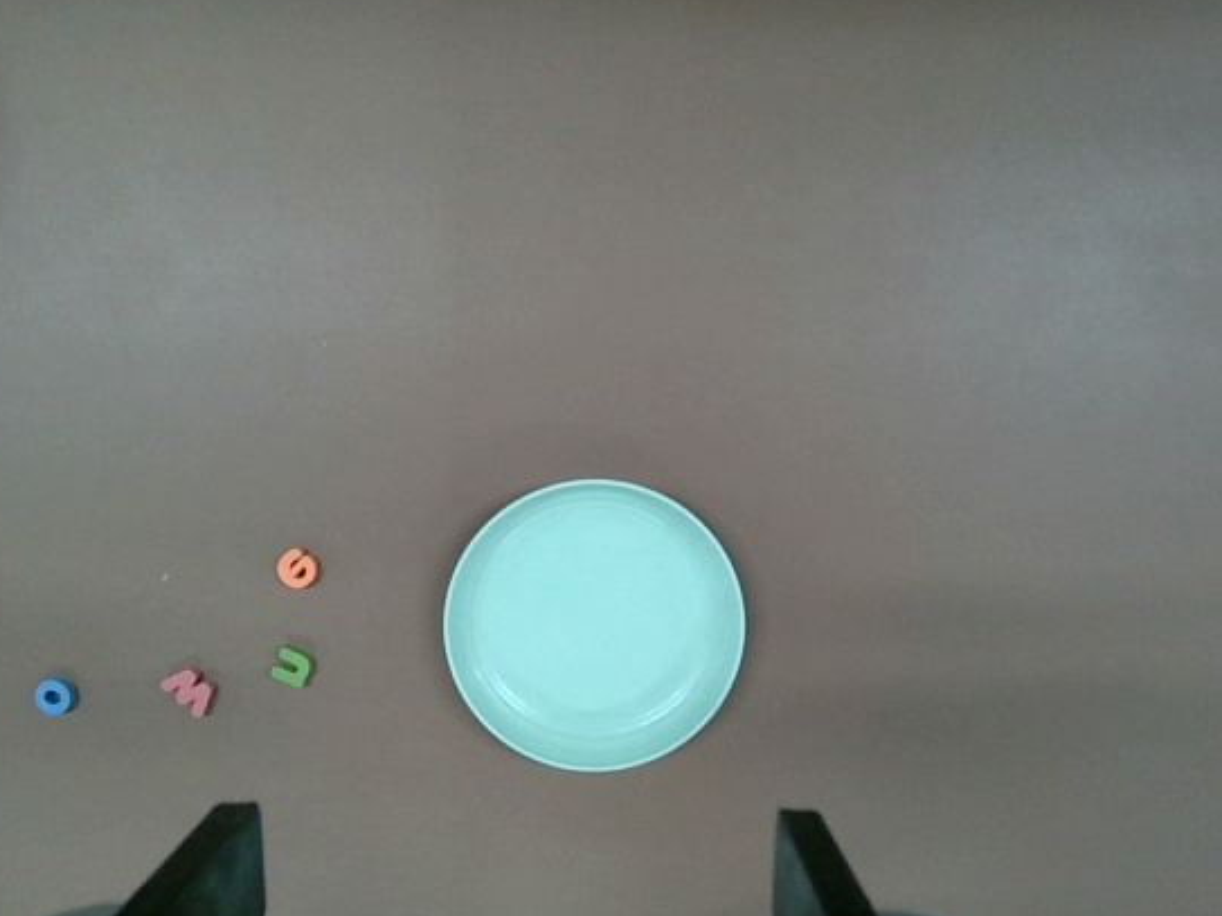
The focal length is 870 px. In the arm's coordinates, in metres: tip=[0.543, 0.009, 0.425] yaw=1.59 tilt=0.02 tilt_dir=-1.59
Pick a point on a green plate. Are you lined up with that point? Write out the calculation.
Green plate: at (595, 624)
Going straight down, the gripper lands at: (574, 528)
Offset right in the picture ≈ 0.013 m
Offset up in the picture ≈ -0.066 m
Picture right, in the arm's axes = (cos(yaw), sin(yaw)) = (cos(1.59), sin(1.59)) = (-0.019, 1.000)
Picture up, in the arm's axes = (-sin(yaw), cos(yaw)) = (-1.000, -0.019)
Move = offset right · picture right + offset up · picture up = 0.013 · (-0.019, 1.000) + (-0.066) · (-1.000, -0.019) = (0.066, 0.014) m
Target = tip + move = (0.543, 0.009) + (0.066, 0.014) = (0.609, 0.023) m
Length of the move = √(0.066² + 0.014²) = 0.067 m
Lined up (within 0.02 m)? 0.067 ≥ 0.02, so no
